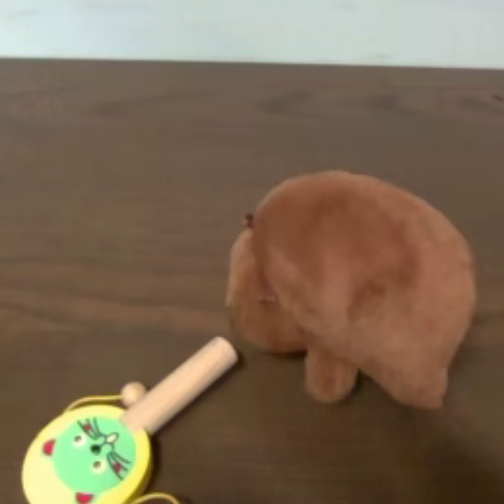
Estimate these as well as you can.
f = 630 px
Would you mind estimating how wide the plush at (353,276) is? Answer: 4.2 inches
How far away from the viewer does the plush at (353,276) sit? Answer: 9.7 inches
